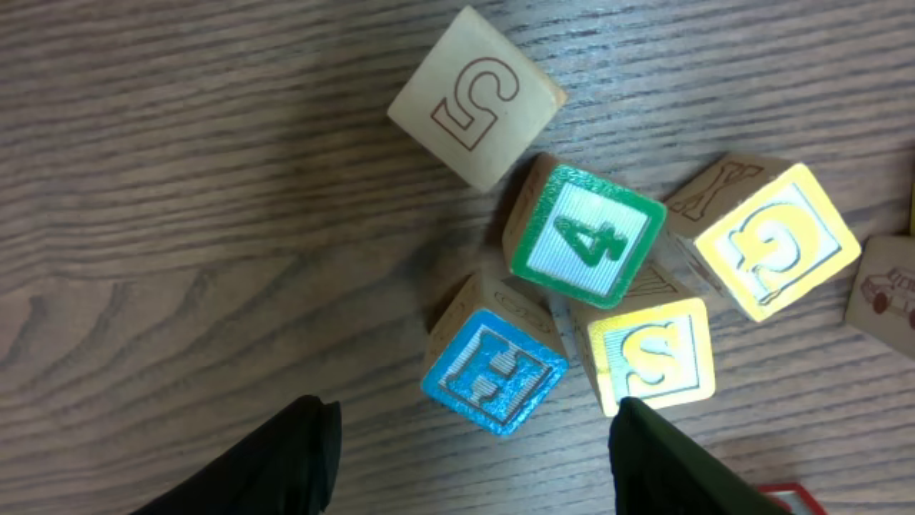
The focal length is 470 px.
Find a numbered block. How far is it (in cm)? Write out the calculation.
Location: (475, 106)
Endpoints: (425, 58), (528, 144)
Size in the image = sqrt((528 - 425)^2 + (144 - 58)^2) = 134 px
Actual size: about 3.0 cm
Depth = focal length * actual size / size in the image = 470 * 3.0 / 134 = 10.5 cm
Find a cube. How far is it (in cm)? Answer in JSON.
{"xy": [758, 228], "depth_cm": 11.0}
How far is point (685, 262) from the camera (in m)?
0.14
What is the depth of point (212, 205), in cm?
14.5
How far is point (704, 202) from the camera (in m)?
0.12
